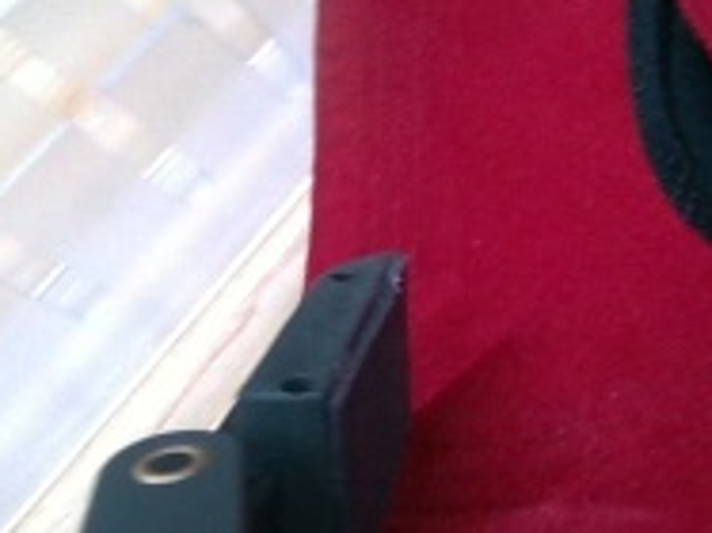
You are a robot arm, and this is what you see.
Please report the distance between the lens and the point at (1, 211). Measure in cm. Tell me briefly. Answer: From where the picture was taken, the point at (1, 211) is about 20 cm away.
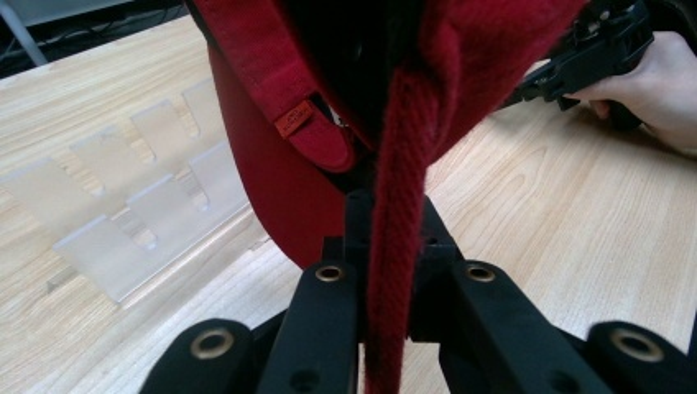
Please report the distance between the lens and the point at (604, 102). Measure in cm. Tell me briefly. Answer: From where the picture was taken, the point at (604, 102) is about 32 cm away.
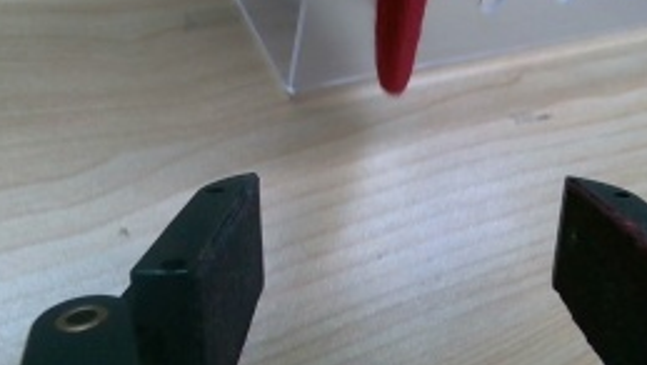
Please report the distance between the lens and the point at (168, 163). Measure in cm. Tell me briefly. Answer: From where the picture was taken, the point at (168, 163) is about 16 cm away.
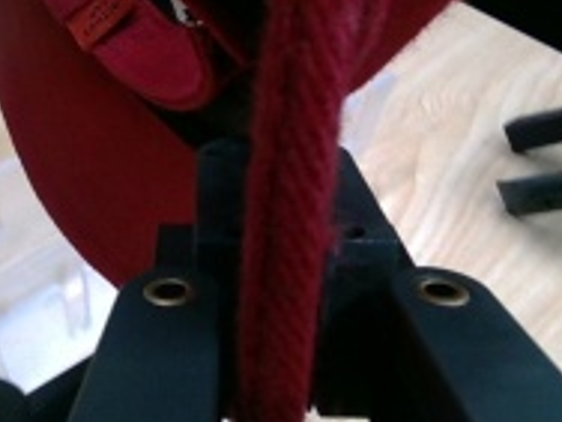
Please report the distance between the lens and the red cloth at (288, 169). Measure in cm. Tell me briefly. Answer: From where the picture was taken, the red cloth at (288, 169) is about 6 cm away.
